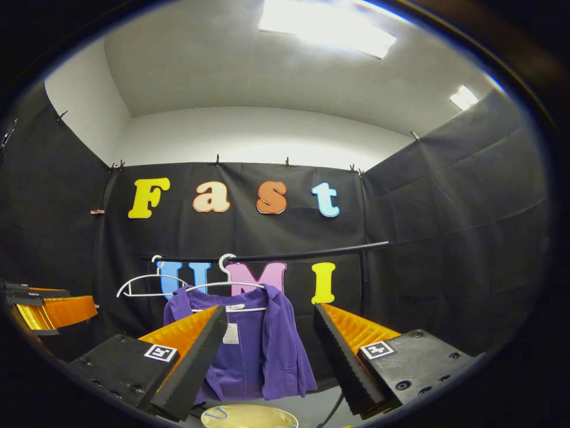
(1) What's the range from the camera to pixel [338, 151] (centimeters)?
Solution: Around 220 cm.
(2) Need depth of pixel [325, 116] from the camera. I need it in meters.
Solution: I'd estimate 2.49 m.
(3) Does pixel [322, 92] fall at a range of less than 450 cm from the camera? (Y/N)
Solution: Y
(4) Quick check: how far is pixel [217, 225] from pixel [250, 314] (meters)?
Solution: About 0.70 m.
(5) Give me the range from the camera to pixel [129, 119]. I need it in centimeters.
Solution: Pixel [129, 119] sits about 152 cm away.
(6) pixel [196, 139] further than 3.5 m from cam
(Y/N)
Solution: N
